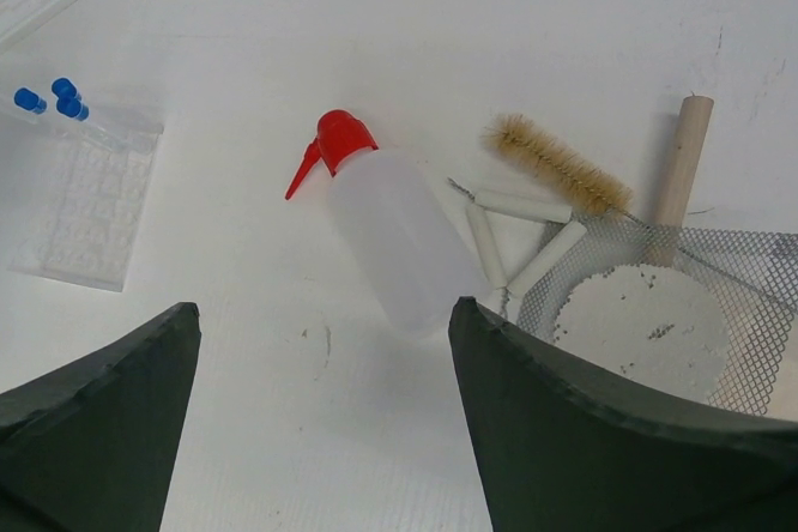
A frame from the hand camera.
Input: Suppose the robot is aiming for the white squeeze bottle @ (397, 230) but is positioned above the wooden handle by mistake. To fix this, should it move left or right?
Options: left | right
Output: left
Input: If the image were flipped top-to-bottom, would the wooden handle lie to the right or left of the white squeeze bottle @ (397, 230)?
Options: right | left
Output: right
